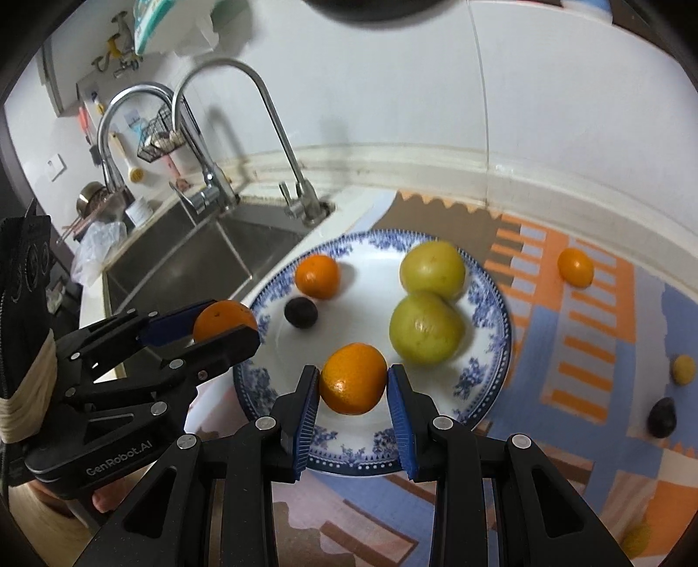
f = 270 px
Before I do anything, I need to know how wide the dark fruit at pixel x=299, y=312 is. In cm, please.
2.8 centimetres
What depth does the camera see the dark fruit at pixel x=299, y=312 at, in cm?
21.1 centimetres
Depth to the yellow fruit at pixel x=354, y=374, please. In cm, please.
11.2 centimetres
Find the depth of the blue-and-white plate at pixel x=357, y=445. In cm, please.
14.5 centimetres
